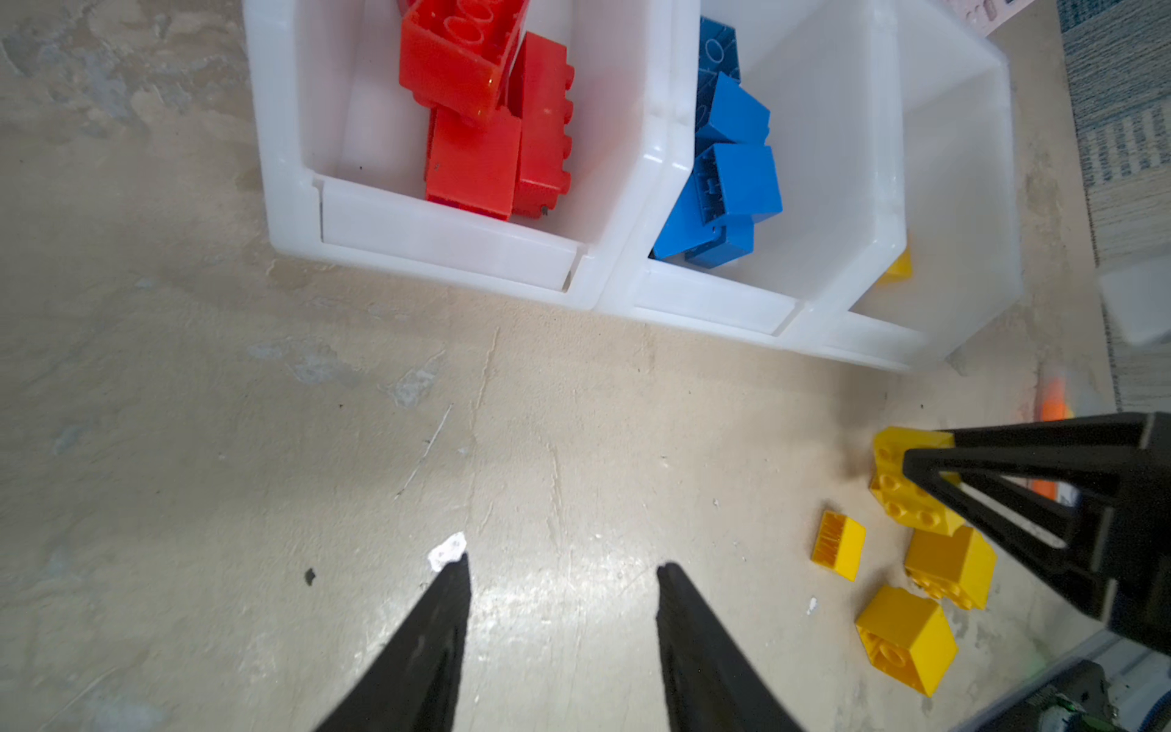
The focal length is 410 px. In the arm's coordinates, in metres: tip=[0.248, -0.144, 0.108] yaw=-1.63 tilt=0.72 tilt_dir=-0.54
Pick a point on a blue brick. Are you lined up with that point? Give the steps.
Blue brick: pixel (729, 247)
Going straight down, the gripper lands at: (476, 511)
Error right in the image ~ 0.119 m
Error up in the image ~ 0.119 m
Image right, in the arm's axes = (cos(yaw), sin(yaw)) = (cos(-1.63), sin(-1.63)) = (-0.059, -0.998)
Image up, in the arm's axes = (-sin(yaw), cos(yaw)) = (0.998, -0.059)
Move = error right * image right + error up * image up = 0.119 * (-0.059, -0.998) + 0.119 * (0.998, -0.059) = (0.112, -0.126) m
Target = tip + move = (0.248, -0.144) + (0.112, -0.126) = (0.360, -0.270) m
Length of the move = sqrt(0.112**2 + (-0.126)**2) = 0.169 m
Lined up (within 0.02 m)? 0.169 >= 0.02, so no
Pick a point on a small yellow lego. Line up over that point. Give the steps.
Small yellow lego: pixel (904, 631)
Going straight down, the gripper lands at: (476, 511)
Error right in the image ~ 0.256 m
Error up in the image ~ -0.080 m
Image right, in the arm's axes = (cos(yaw), sin(yaw)) = (cos(-1.63), sin(-1.63)) = (-0.059, -0.998)
Image up, in the arm's axes = (-sin(yaw), cos(yaw)) = (0.998, -0.059)
Move = error right * image right + error up * image up = 0.256 * (-0.059, -0.998) + (-0.080) * (0.998, -0.059) = (-0.095, -0.251) m
Target = tip + move = (0.248, -0.144) + (-0.095, -0.251) = (0.153, -0.395) m
Length of the move = sqrt((-0.095)**2 + (-0.251)**2) = 0.268 m
Lined up already (within 0.02 m)? 0.268 >= 0.02, so no
